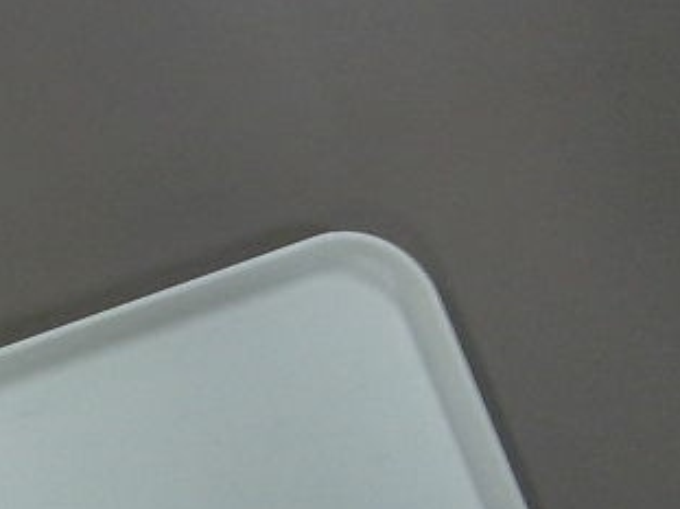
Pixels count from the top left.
What's the camera depth reading for point (x=230, y=167)? No need to be exact. Write numbers in words. thirty-six centimetres
Looking at this photo, what's the depth of point (x=357, y=350)? No need to be exact. Write numbers in words. thirty-six centimetres
Is it point (x=51, y=212) or point (x=563, y=311) that's closer to the camera? point (x=51, y=212)
What is the distance between point (x=563, y=311) and point (x=517, y=365), measured point to point? No need to be exact. Write numbers in words. three centimetres
Looking at this photo, what's the depth of point (x=517, y=365)? No need to be exact. Write numbers in words. thirty-eight centimetres
